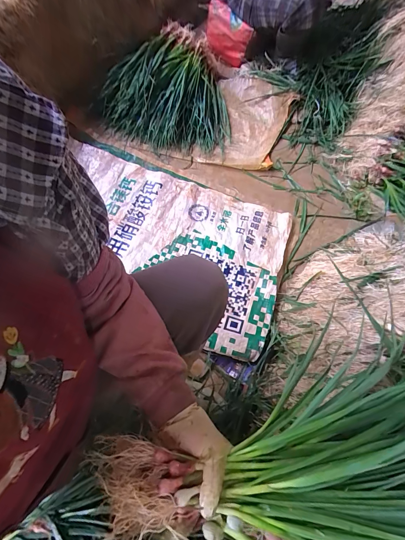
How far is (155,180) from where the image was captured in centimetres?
107.0

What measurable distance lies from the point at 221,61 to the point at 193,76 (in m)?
0.38

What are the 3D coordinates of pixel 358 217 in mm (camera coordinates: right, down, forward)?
(560, -188, 1061)

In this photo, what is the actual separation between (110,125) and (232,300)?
847 millimetres

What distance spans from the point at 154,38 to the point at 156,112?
47.7 cm

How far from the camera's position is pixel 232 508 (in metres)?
0.31

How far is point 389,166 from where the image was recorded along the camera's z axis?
1.05 meters

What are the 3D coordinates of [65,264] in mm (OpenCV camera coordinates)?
(-128, -5, 275)

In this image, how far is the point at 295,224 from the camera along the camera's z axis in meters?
1.01

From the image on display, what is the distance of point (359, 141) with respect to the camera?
1082 mm

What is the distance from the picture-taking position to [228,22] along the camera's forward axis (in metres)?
1.32

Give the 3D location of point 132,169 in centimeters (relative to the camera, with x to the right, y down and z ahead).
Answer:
(-26.2, -37.5, 110.6)

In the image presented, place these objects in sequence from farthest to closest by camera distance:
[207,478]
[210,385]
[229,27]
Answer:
[229,27] > [210,385] > [207,478]

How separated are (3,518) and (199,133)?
1.24 m

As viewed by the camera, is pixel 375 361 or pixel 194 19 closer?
pixel 375 361

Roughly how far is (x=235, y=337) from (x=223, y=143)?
85.0 cm

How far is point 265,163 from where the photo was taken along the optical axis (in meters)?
1.12

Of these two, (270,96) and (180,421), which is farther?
(270,96)

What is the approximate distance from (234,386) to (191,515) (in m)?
0.46

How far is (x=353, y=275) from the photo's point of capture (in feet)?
2.44

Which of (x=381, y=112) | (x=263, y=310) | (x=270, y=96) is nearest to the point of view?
(x=263, y=310)

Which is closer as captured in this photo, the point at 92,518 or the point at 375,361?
the point at 375,361

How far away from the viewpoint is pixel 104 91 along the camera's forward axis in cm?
116.9
